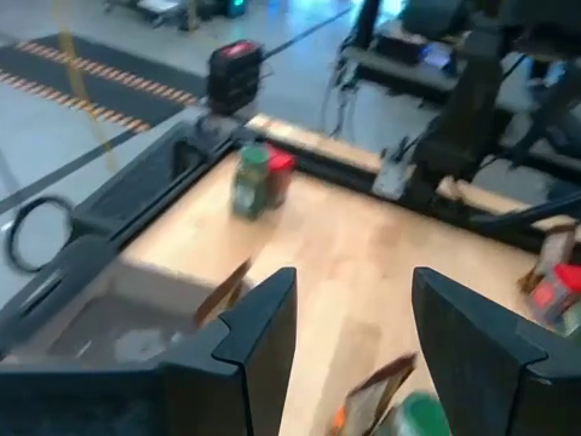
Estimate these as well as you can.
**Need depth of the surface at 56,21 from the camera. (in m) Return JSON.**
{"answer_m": 3.6}

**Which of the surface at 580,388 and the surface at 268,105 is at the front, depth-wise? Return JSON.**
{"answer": "surface at 580,388"}

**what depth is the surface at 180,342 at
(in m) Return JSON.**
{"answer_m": 0.4}

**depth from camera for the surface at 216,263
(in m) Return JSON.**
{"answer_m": 0.5}

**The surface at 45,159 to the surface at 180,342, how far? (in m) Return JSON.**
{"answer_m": 2.0}

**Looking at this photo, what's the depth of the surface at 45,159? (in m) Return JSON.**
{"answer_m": 2.0}

